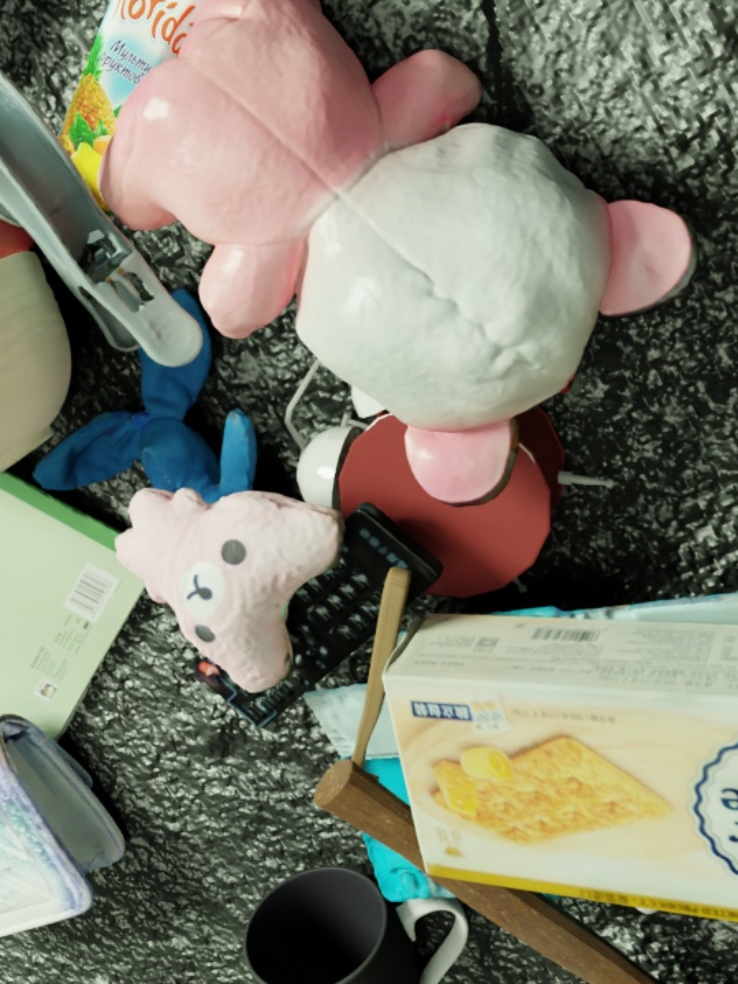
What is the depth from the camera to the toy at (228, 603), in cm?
54.8
